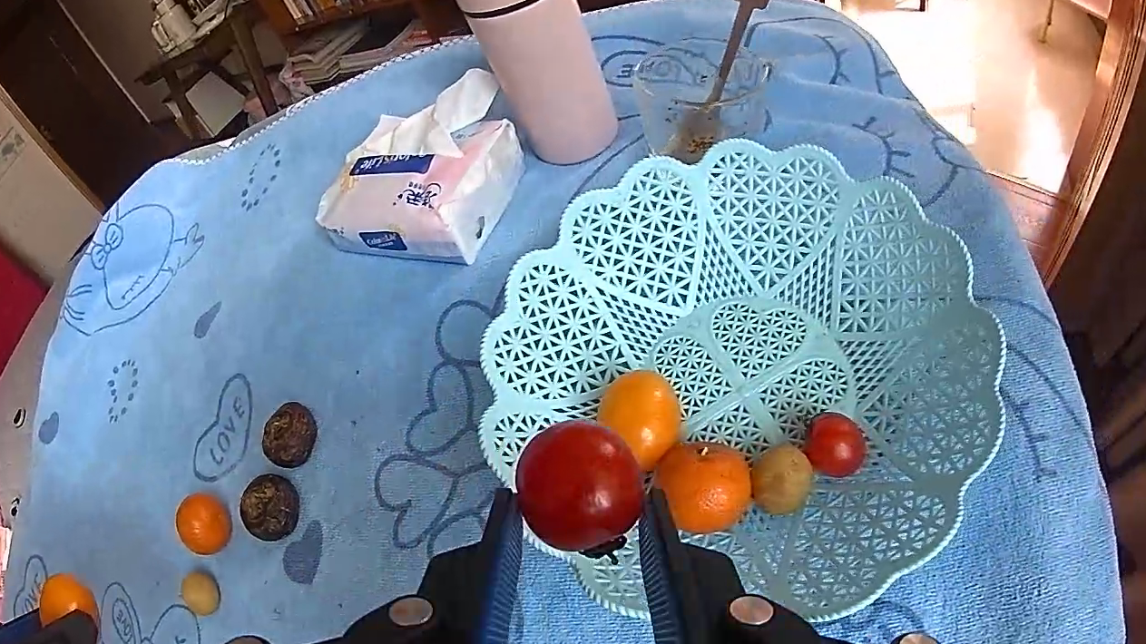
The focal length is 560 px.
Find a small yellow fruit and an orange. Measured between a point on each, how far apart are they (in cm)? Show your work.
Small yellow fruit: at (780, 475), depth ≈ 20.6 cm
Orange: at (639, 409), depth ≈ 22.8 cm
Difference across the image ≈ 6.0 cm
Depth difference = 22.8 - 20.6 = 2.2 cm
Total distance = √(difference across the image² + depth difference²) = √(6.0² + 2.2²) = 6.4 cm
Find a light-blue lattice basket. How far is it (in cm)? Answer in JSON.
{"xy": [790, 291], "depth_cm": 26.0}
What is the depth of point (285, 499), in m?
0.28
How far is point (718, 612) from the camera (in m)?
0.08
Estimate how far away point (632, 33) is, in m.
0.39
